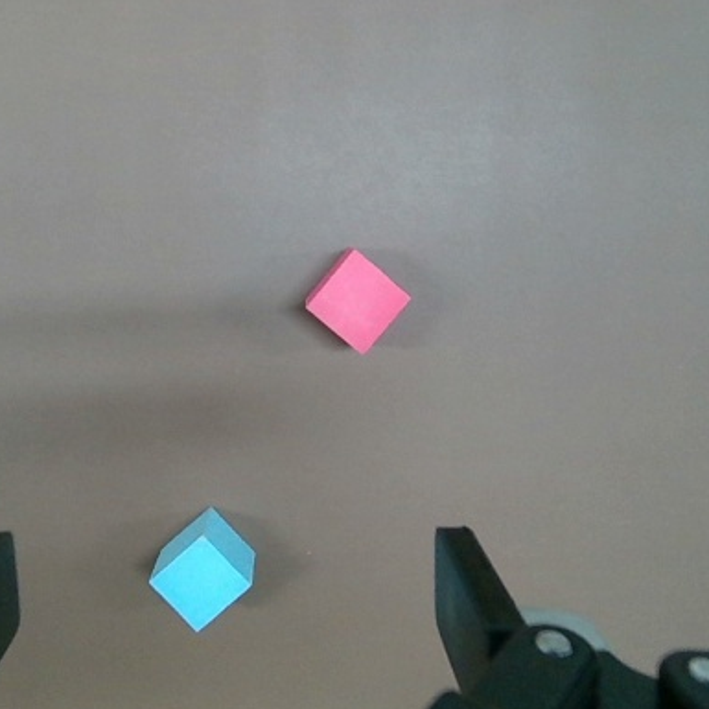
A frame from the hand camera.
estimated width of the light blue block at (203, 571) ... 78 mm
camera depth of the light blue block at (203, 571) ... 572 mm
